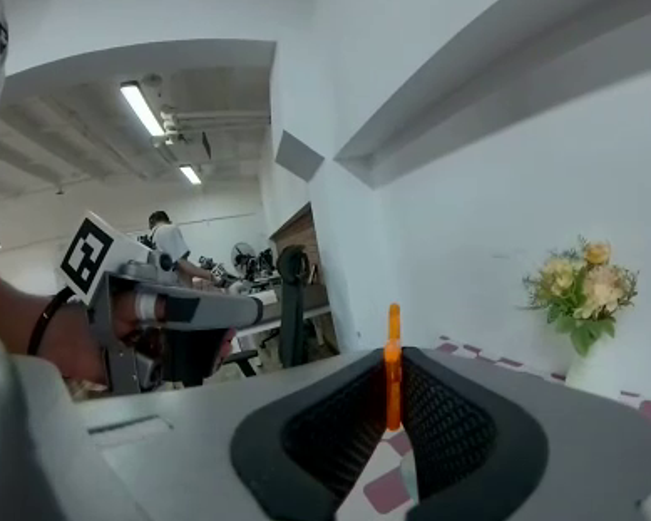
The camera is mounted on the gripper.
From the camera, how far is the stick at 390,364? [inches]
4.2 inches

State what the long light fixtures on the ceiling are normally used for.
Lighting the room.

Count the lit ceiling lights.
There are two lit ceiling lights.

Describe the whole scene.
A gripper with dark, textured fingers holds a thin orange object above a surface with a pink and white pattern. A bunch of flowers stands against the white wall on the right. On the left, an arm reaches in beside a device with a black and white square marker, and another person is working in the room behind.

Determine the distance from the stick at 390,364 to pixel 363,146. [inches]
36.3 inches

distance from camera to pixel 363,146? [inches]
35.1 inches

